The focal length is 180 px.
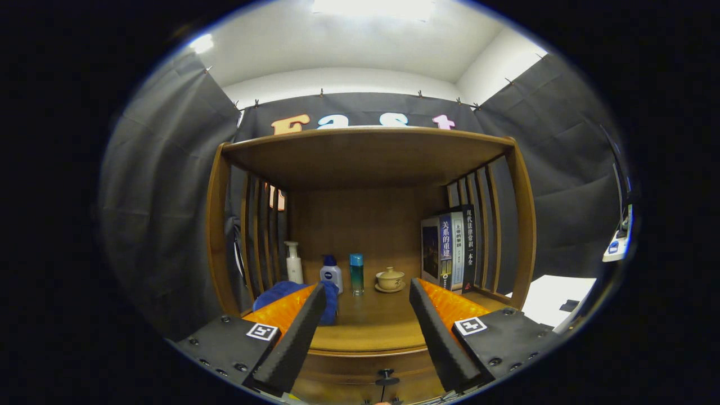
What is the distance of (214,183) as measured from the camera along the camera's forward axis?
23.1 centimetres

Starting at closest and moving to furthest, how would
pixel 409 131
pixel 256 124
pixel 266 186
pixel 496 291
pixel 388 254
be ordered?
pixel 409 131 → pixel 496 291 → pixel 266 186 → pixel 388 254 → pixel 256 124

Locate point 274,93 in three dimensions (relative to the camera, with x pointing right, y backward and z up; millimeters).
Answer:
(-801, -1152, 1190)

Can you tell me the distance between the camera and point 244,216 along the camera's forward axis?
1.070 feet

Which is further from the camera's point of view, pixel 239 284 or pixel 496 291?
pixel 239 284

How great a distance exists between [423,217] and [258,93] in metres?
1.830

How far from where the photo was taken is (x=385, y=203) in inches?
23.74

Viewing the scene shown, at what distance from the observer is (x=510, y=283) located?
85.5 cm

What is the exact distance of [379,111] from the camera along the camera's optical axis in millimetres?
1076

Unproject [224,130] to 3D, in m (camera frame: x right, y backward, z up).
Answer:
(-1.027, -0.926, 0.669)

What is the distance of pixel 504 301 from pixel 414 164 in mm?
425

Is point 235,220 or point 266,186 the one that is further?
point 235,220

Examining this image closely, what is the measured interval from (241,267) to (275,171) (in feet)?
3.139

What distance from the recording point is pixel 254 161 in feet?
1.010

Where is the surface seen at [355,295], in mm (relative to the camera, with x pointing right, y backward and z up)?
(-26, -486, -287)

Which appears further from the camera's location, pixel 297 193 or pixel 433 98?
pixel 433 98

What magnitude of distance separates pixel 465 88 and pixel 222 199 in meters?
2.197

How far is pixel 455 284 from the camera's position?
1.300 ft

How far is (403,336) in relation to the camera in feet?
0.816

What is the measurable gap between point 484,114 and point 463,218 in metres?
1.385

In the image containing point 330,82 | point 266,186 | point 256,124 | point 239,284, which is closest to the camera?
point 266,186

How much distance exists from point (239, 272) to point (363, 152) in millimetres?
1170

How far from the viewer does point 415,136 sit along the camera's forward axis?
0.855 feet
